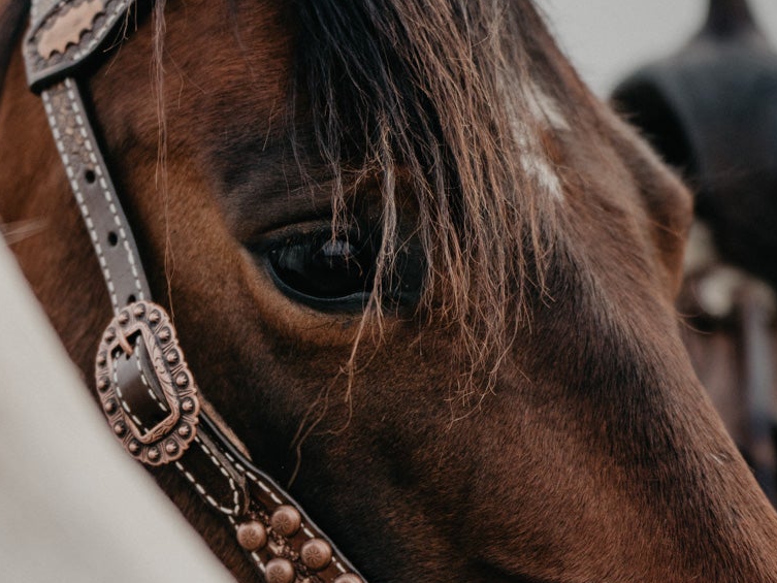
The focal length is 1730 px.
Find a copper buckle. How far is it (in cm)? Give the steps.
Location: (146, 385)
Endpoints: (129, 304), (164, 462)
Size in the image = √((164 - 129)² + (462 - 304)²) = 162 px
True size ≈ 5.5 cm
Distance = focal length × true size / size in the image = 1730 × 5.5 / 162 = 58.7 cm
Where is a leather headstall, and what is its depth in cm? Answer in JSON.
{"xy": [187, 423], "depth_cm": 58.3}
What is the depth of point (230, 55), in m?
0.60
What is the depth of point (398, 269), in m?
0.57
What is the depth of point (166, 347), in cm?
58.5
